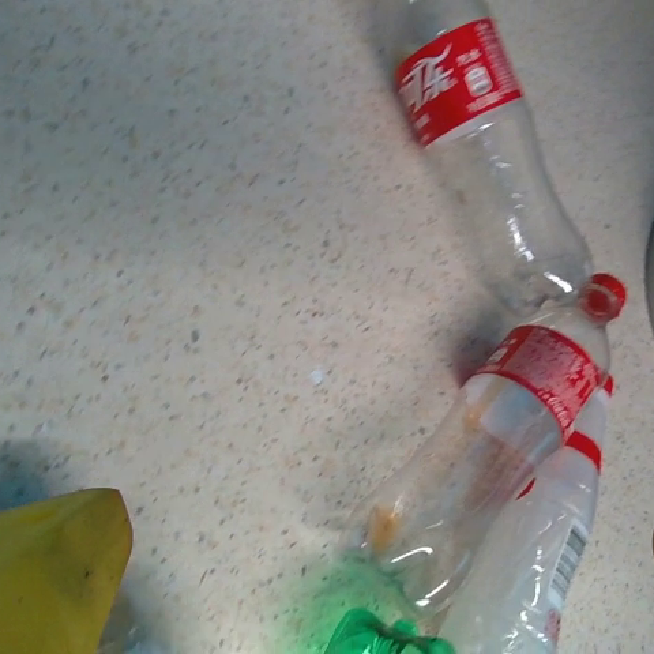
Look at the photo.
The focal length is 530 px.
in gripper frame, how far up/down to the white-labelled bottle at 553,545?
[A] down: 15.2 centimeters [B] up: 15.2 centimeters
[A] down: 15.2 centimeters
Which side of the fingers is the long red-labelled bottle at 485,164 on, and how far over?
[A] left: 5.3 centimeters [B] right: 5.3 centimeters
[B] right: 5.3 centimeters
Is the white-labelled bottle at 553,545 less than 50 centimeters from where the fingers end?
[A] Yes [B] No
[A] Yes
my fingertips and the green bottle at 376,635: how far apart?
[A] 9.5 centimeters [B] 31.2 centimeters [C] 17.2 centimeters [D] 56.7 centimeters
[C] 17.2 centimeters
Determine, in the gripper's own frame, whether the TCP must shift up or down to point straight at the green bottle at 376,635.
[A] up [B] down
[B] down
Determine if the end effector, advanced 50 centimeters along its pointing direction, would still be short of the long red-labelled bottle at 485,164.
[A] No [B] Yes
[A] No
